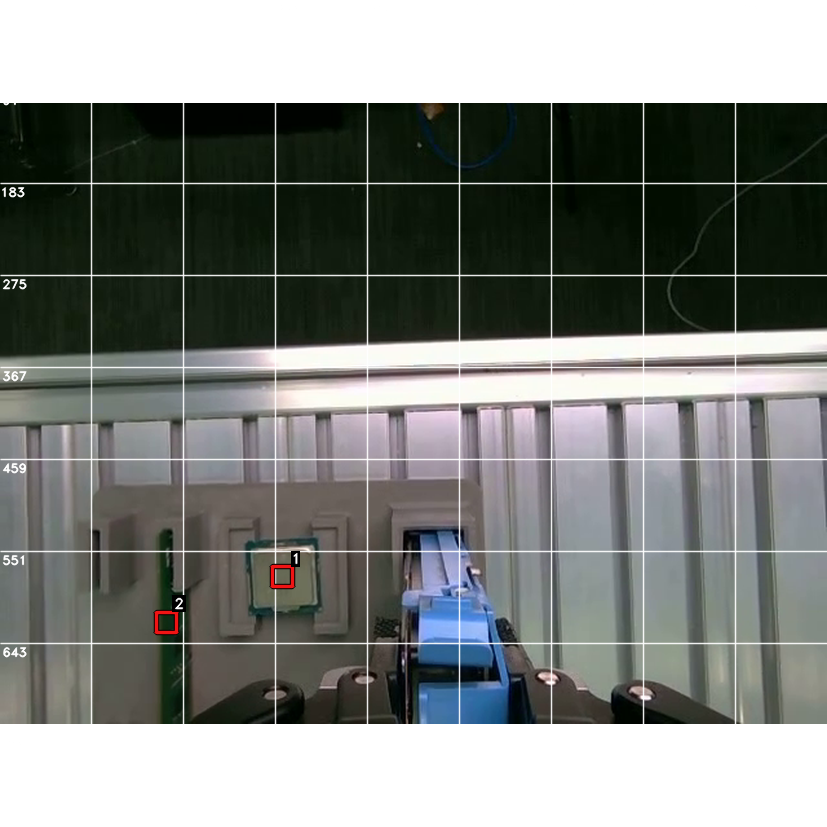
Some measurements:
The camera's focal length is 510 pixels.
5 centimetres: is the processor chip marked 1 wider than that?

no

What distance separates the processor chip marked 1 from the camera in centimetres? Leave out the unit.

25.5

